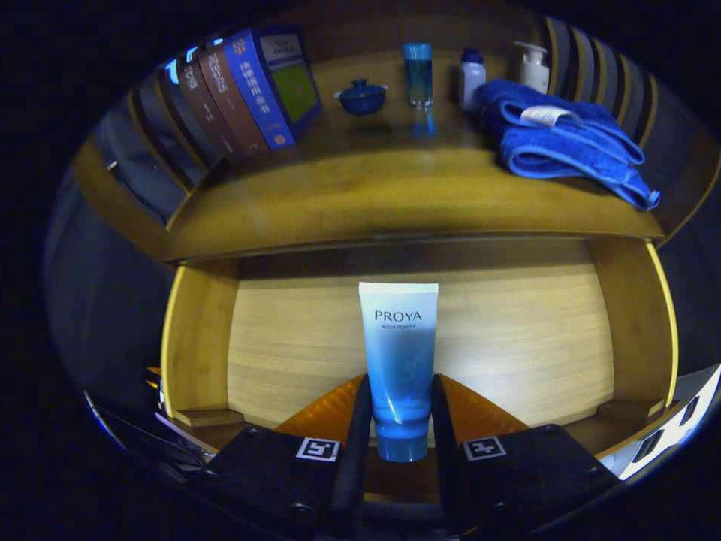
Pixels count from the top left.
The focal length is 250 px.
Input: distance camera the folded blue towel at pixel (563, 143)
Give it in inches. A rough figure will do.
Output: It's about 5 inches away.
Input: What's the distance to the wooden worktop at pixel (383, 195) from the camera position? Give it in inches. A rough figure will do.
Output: I'd say 7 inches.
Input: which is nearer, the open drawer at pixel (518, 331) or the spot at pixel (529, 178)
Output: The spot at pixel (529, 178) is in front.
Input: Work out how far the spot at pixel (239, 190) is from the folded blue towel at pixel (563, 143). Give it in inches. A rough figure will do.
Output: Estimated: 13 inches.
